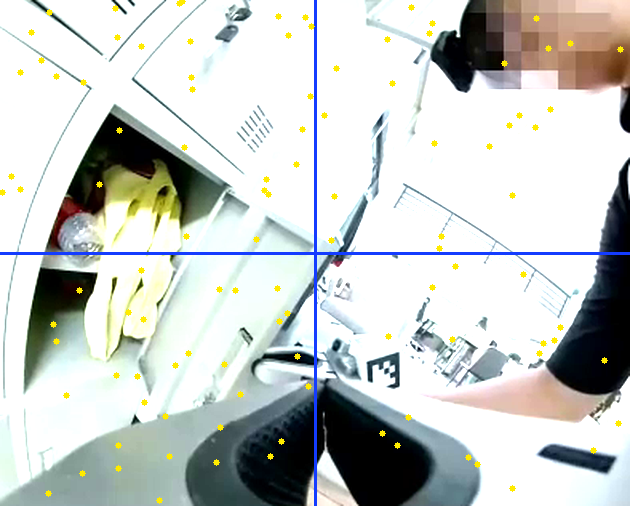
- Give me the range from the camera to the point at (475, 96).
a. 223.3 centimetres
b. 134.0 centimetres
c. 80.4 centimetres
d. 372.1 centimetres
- d. 372.1 centimetres
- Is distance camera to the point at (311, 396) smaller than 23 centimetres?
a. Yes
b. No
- a. Yes
